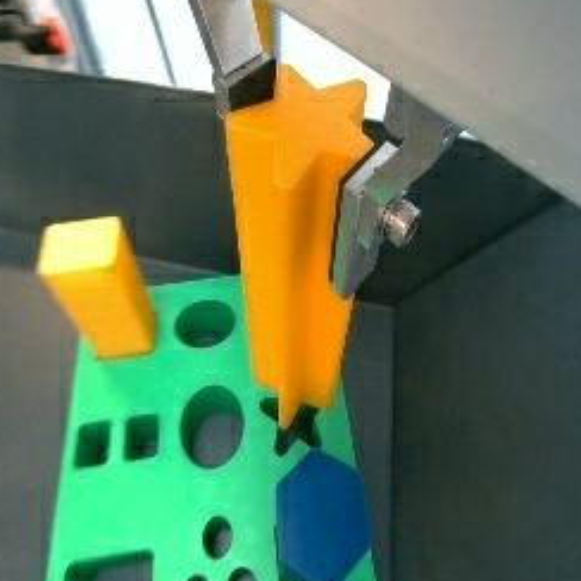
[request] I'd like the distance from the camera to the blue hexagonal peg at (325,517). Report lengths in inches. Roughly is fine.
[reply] The z-distance from the camera to the blue hexagonal peg at (325,517) is 7 inches.
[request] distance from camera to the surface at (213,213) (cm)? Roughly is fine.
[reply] The camera is separated from the surface at (213,213) by 39 centimetres.
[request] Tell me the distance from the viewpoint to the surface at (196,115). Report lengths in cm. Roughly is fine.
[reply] Along the camera's viewing axis, the surface at (196,115) is 34 centimetres out.
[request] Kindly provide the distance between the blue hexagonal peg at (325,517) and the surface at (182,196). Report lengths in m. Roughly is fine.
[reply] The straight-line distance between the blue hexagonal peg at (325,517) and the surface at (182,196) is 0.29 metres.
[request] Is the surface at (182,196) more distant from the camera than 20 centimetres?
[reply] yes
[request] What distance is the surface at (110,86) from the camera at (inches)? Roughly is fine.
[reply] The surface at (110,86) is at a depth of 13 inches.
